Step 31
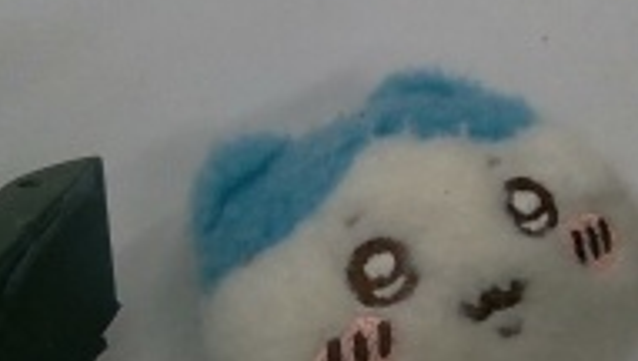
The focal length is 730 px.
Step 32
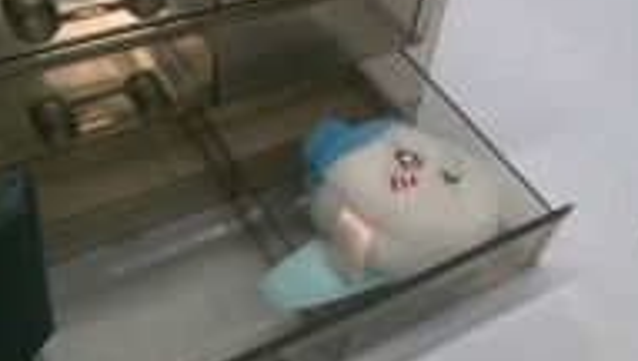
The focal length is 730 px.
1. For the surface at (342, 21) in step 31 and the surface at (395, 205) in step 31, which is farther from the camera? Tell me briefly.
The farther one is the surface at (342, 21) in step 31.
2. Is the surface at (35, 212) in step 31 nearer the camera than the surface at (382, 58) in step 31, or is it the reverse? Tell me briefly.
The surface at (35, 212) in step 31 sits closer.
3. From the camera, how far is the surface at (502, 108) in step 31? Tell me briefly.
The depth is 4 inches.
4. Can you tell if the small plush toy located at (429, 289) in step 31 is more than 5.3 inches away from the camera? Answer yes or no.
No.
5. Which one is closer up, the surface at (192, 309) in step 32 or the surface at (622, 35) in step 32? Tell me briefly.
The nearer one is the surface at (192, 309) in step 32.
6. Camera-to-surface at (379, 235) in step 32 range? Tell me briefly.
It's about 7 inches away.
